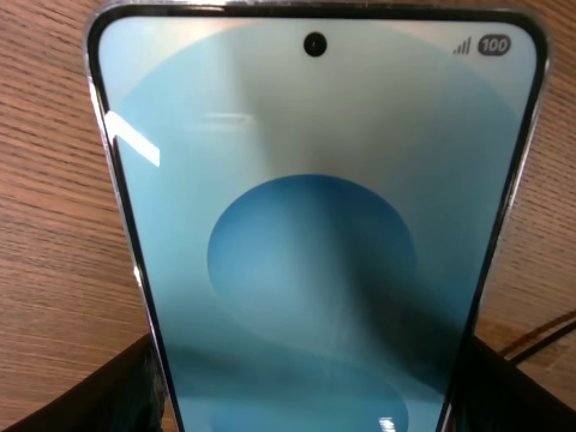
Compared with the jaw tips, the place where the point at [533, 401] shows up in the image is lower.
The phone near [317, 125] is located 6 cm from the end effector's fingertips.
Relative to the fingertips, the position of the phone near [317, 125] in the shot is higher.
